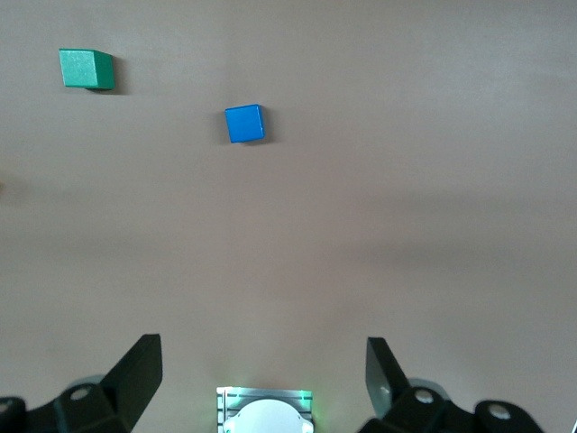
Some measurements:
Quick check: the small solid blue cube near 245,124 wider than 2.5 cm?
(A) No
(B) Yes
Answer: (B) Yes
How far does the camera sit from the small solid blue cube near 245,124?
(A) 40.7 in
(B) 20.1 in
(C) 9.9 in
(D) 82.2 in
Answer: (B) 20.1 in
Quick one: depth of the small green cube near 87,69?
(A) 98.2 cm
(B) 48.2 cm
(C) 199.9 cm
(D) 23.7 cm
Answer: (B) 48.2 cm
